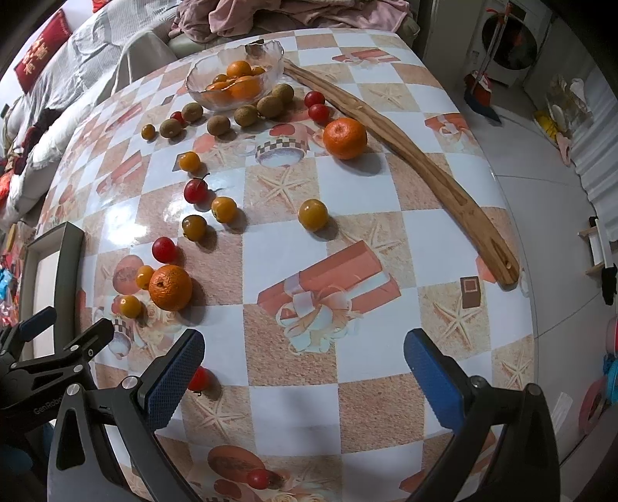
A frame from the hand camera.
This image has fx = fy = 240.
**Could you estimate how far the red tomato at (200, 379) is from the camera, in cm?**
approximately 15 cm

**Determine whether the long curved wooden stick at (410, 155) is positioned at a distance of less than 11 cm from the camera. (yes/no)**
no

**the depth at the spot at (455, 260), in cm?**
approximately 17 cm

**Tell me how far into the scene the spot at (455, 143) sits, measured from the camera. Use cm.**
approximately 19 cm

